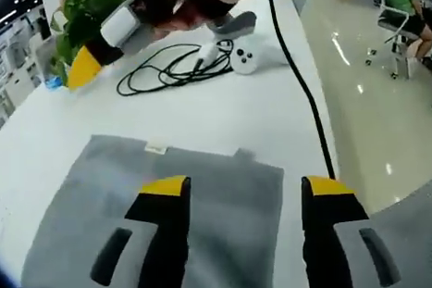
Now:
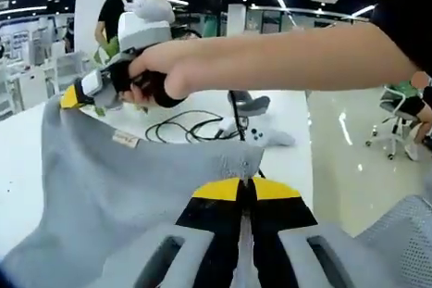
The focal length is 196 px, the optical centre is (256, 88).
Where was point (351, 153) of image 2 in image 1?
[350, 73]
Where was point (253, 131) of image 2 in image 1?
[240, 52]
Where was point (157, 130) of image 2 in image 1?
[129, 80]
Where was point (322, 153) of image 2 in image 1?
[321, 74]
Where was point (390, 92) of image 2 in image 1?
[389, 10]
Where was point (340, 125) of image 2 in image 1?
[334, 45]
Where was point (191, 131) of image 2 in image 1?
[166, 70]
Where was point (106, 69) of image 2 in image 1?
moved
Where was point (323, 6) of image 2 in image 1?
out of view
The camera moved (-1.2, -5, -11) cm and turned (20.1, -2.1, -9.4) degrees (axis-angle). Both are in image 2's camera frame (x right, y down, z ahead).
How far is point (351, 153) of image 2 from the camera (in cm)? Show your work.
Match in image 1: (350, 73)
Lens distortion: too large to triangulate
Estimated depth ≈ 176.5 cm
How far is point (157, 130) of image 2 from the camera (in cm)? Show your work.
Match in image 1: (129, 80)
Lens distortion: too large to triangulate
Estimated depth ≈ 53.6 cm
